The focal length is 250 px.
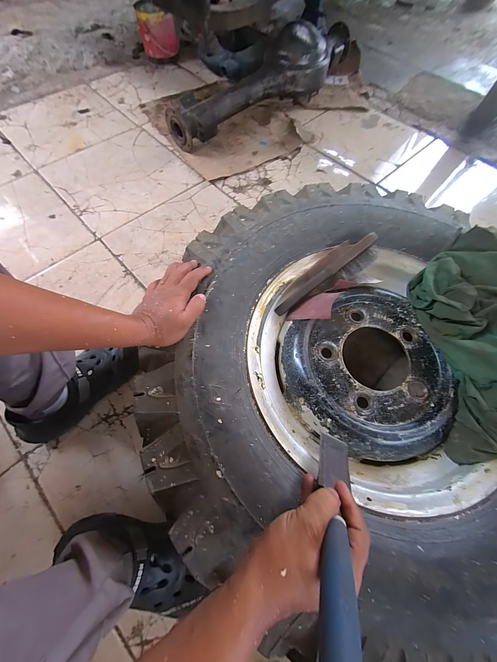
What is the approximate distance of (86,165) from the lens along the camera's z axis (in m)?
0.841

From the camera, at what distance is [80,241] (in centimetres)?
71.4

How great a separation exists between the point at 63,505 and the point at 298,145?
124.2 centimetres

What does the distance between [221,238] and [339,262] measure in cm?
22.5

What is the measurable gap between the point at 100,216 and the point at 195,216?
0.935ft

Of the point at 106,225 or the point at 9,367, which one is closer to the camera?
the point at 9,367

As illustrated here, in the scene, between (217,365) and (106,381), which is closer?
(217,365)

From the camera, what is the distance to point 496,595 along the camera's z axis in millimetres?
267

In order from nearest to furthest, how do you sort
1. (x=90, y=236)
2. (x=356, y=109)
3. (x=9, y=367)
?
(x=9, y=367)
(x=90, y=236)
(x=356, y=109)

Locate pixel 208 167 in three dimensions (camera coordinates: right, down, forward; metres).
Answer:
(-0.138, -0.568, 0.858)

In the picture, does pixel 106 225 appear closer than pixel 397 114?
Yes

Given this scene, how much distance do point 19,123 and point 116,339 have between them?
120.2cm

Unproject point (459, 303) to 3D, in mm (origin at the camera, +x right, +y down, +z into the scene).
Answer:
(335, -44, 392)

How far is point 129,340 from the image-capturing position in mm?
325

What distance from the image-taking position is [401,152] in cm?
93.5

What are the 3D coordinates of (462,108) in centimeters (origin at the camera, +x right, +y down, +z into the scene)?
(91.6, -95.5, 105.9)

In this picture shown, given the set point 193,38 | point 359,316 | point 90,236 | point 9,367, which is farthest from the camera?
point 193,38

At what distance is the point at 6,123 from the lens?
923mm

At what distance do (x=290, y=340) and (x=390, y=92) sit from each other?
1.412 meters

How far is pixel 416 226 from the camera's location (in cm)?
48.6

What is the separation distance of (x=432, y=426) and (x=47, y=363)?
608mm

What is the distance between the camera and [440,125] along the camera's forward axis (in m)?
1.012

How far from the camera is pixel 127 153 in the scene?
34.58 inches
